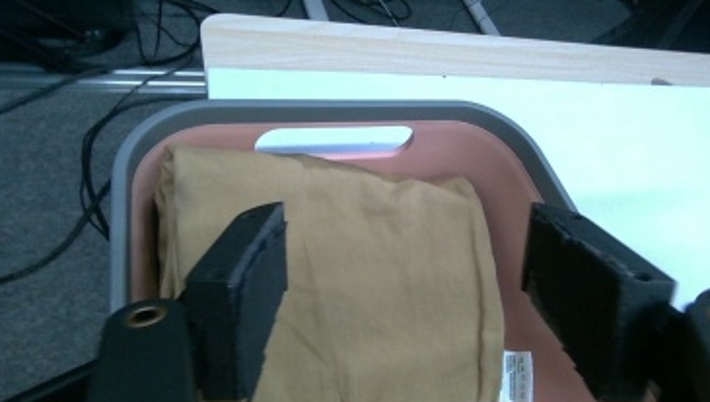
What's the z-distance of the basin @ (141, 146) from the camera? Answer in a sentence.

I'd estimate 16.8 cm.

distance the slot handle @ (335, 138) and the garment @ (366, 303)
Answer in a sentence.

The distance is about 9.2 cm.

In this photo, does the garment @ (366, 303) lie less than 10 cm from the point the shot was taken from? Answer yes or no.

no

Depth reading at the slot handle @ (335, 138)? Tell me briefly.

Looks like 23.8 cm.

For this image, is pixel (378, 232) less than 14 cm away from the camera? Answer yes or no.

no

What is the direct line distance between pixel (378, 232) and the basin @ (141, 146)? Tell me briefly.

Looks like 12.0 cm.

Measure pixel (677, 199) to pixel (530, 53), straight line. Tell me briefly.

About 22.3 cm apart.

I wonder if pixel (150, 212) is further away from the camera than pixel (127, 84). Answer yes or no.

no

